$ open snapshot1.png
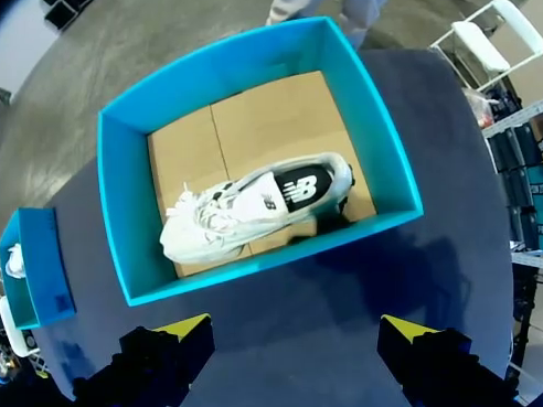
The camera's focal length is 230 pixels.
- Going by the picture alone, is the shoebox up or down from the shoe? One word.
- up
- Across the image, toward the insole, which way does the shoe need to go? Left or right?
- right
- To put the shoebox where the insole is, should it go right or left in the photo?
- right
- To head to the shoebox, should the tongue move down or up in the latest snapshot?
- up
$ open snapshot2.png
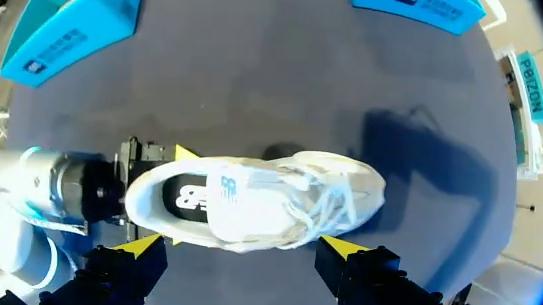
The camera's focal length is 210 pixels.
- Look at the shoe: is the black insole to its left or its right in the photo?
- left
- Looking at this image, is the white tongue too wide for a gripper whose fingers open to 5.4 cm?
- yes
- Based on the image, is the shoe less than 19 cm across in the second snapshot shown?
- yes
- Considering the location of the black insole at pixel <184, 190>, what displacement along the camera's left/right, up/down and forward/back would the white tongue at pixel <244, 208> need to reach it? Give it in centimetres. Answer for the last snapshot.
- left: 7.1 cm / up: 0.5 cm / forward: 7.1 cm
